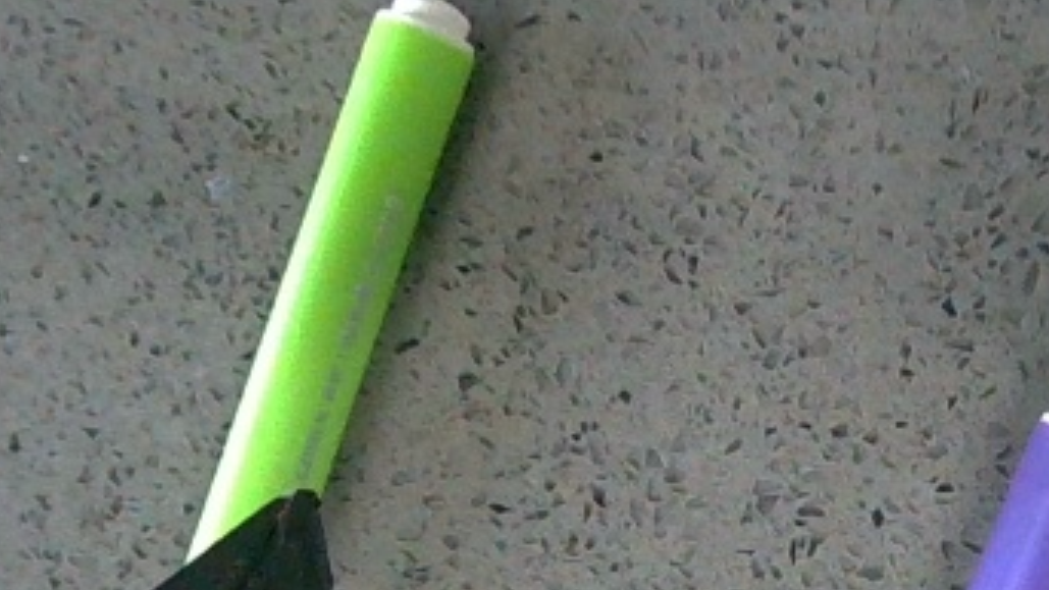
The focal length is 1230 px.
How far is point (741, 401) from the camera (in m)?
0.170
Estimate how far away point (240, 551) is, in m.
0.088
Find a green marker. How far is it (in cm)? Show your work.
Position in the image: (417, 59)
Endpoints: (288, 269), (386, 303)
Apparent size = √((386 − 288)² + (303 − 269)²) = 104 px
Actual size ≈ 1.4 cm
Distance = focal length × actual size ÷ apparent size = 1230 × 1.4 ÷ 104 = 16.6 cm
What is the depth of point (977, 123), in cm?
17.0
